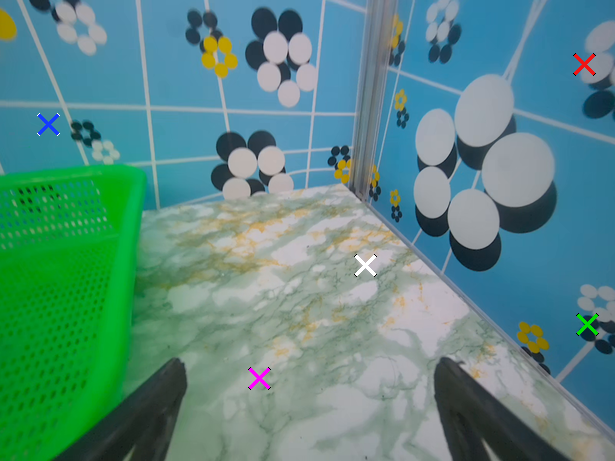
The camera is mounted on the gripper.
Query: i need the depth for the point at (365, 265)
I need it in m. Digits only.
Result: 0.349
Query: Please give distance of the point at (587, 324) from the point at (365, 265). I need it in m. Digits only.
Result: 0.221
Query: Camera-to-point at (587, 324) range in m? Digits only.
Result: 0.250
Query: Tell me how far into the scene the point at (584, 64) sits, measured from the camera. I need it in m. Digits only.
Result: 0.221
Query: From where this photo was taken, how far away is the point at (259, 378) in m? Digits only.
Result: 0.229
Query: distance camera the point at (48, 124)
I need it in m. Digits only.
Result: 0.379
